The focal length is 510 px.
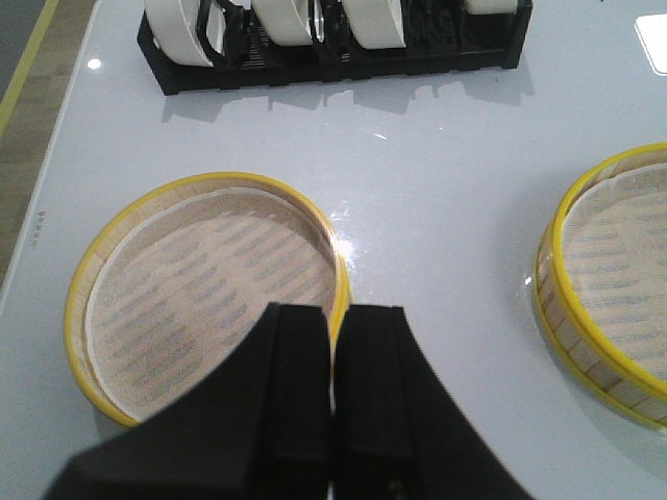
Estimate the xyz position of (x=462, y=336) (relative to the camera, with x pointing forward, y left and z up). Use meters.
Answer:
(0.422, -0.105, -0.091)

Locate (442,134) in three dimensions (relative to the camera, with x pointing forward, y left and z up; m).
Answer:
(0.531, -0.112, 0.095)

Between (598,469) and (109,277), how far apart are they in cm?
40.6

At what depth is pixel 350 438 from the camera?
2.93 inches

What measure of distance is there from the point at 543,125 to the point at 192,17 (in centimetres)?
37.7

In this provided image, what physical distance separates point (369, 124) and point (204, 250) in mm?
222

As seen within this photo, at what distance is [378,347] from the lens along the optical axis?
9.9 centimetres

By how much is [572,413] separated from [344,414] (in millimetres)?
368

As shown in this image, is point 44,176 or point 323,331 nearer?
point 323,331

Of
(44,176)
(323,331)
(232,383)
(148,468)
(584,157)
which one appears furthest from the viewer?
(44,176)

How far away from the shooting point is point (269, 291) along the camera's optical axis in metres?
0.43

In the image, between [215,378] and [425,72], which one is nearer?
[215,378]

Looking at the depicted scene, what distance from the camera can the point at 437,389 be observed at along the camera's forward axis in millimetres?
86

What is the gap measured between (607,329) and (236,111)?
421 mm

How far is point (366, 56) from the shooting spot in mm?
561

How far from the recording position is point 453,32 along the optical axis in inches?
22.31

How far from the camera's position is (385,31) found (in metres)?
0.52

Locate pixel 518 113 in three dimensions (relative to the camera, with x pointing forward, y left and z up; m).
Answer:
(0.535, -0.191, 0.119)

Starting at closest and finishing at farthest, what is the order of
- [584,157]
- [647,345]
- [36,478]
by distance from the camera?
[647,345] < [36,478] < [584,157]

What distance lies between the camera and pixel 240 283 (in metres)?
0.43

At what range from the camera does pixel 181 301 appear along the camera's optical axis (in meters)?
0.43

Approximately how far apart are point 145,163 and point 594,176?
434mm

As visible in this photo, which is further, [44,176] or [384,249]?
[44,176]
